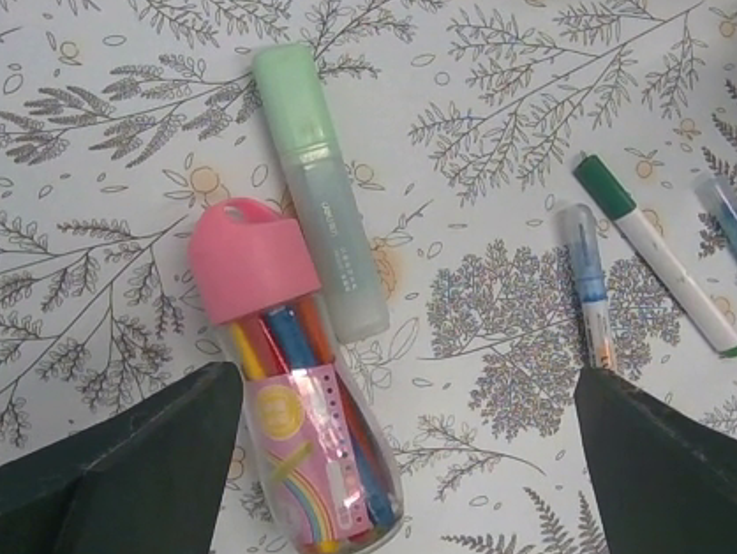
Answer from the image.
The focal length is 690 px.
From the camera's perspective, is 'to the right of the pink tube at (295, 397)' a wrong description of where the scattered pens at (660, 256) is?
No.
Taking x as the pixel column, increasing rightward, which object would argmax over x return: the scattered pens at (660, 256) or the pink tube at (295, 397)?
The scattered pens.
In pixel coordinates with the origin at the top-left and y increasing downward, which has the smaller y value: the pink tube at (295, 397) or the scattered pens at (660, 256)?
The scattered pens.
